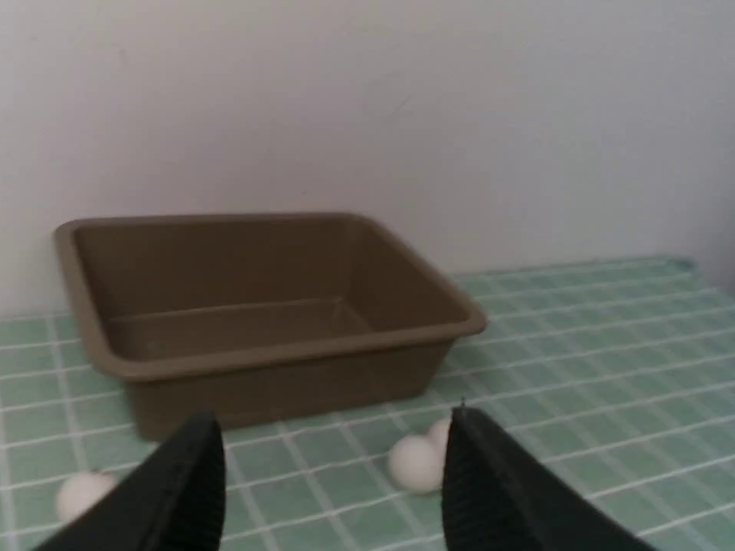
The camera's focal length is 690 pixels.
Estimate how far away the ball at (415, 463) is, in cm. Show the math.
Real span: about 4.0 cm
Edge pixels: (415, 435), (415, 493)
Span in the image = 493 - 435 = 58 px
Distance from the camera = focal length * real span / span in the image = 690 * 4.0 / 58 = 47.6 cm
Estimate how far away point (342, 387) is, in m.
0.525
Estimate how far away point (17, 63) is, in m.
0.515
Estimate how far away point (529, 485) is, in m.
0.088
